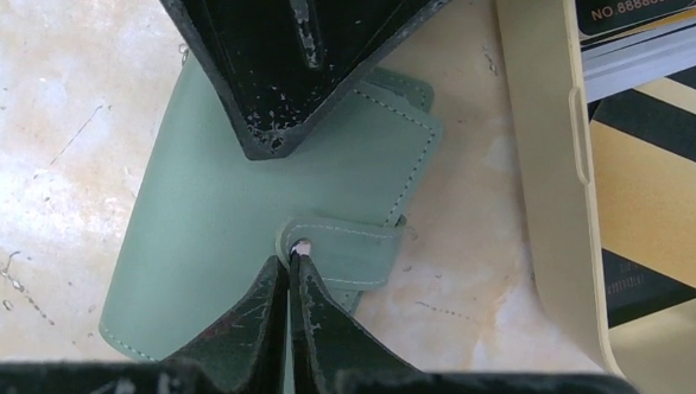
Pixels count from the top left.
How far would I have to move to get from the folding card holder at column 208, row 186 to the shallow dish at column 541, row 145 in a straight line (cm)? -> 9.7
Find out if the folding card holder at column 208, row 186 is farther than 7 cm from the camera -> Yes
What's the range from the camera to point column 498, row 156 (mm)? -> 178
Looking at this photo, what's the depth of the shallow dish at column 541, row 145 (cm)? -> 15.3
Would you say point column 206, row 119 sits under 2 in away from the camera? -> No
